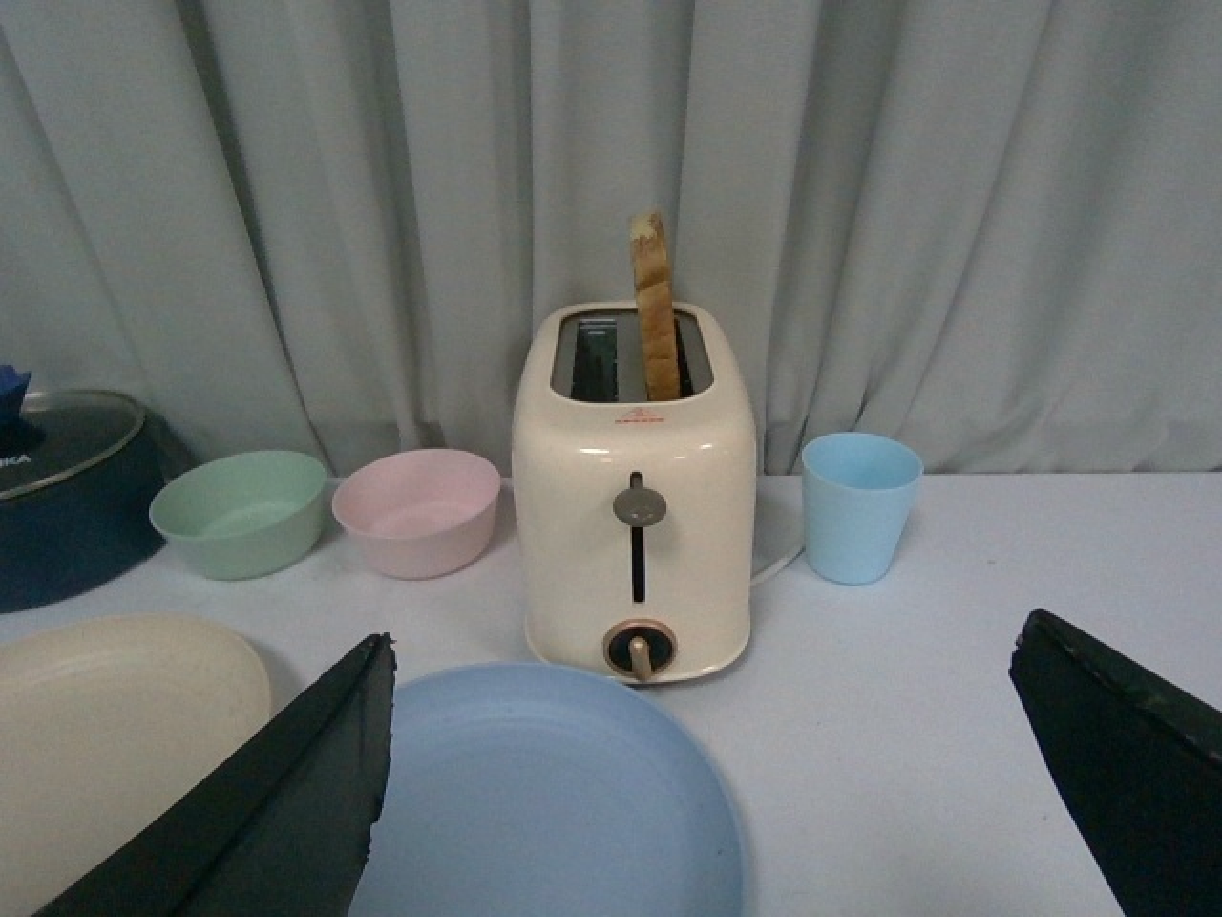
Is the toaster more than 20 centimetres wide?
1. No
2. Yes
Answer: 1
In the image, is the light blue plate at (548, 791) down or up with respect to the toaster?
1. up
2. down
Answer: 2
